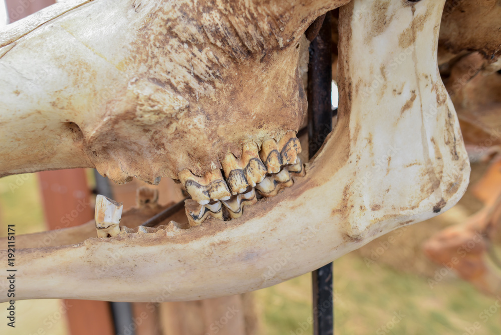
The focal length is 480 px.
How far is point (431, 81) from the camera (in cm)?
34.7
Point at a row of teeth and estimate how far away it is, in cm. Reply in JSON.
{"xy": [223, 190], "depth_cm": 32.8}
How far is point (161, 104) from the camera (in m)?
0.298
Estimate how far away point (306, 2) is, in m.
0.295
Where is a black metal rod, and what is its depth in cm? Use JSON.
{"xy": [164, 214], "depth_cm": 40.2}
